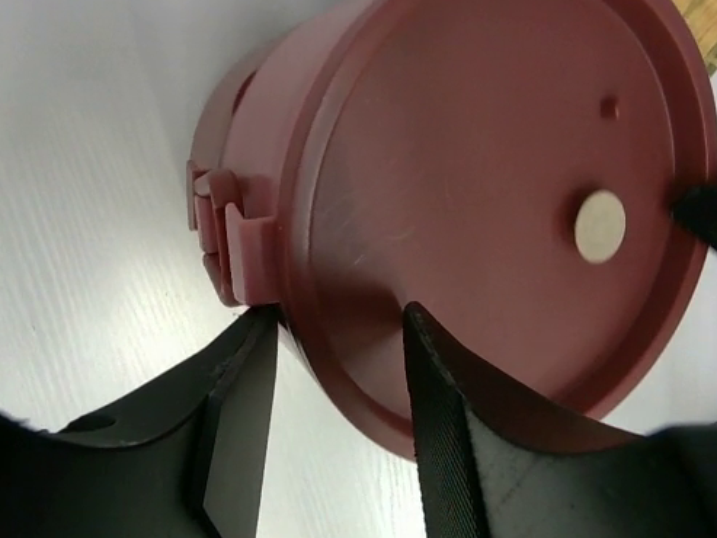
The range from the camera to the point at [111, 358] is 27.7 cm.
The point at [325, 69] sits 12.4 cm from the camera.
The point at [645, 9] sits 15.8 cm from the camera.
The 3D distance between the point at [645, 9] and the point at [447, 521] comes to 14.7 cm.
Straight-line distance, the point at [44, 45] to the point at [349, 259]: 18.7 cm.
